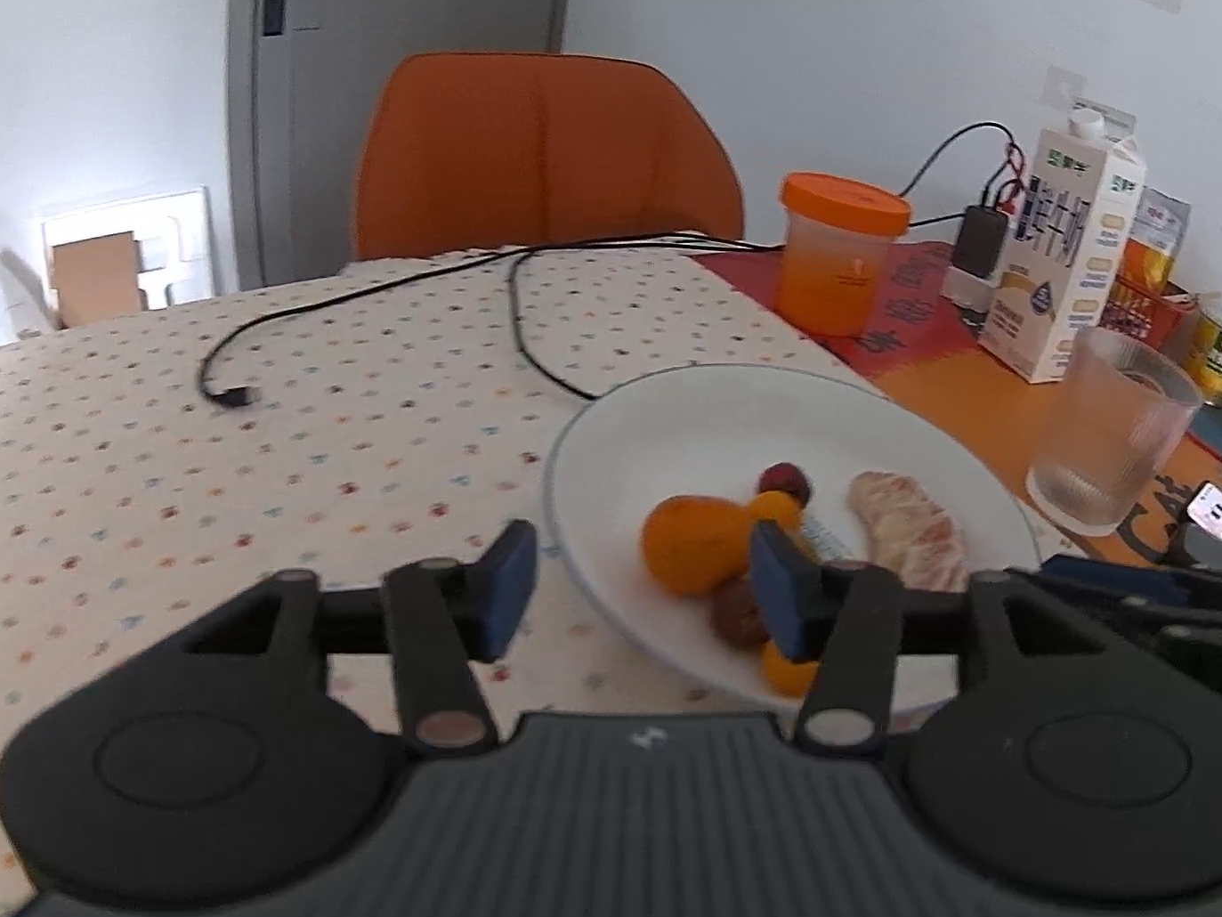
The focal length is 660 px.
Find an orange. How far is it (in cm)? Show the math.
Location: (691, 537)
Edge pixels: (696, 496), (696, 596)
Size in the image = 596 - 496 = 100 px
True size ≈ 3.7 cm
Depth = focal length · true size / size in the image = 660 · 3.7 / 100 = 24.4 cm
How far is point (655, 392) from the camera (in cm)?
31.8
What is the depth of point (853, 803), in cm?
4.8
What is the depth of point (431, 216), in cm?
64.7
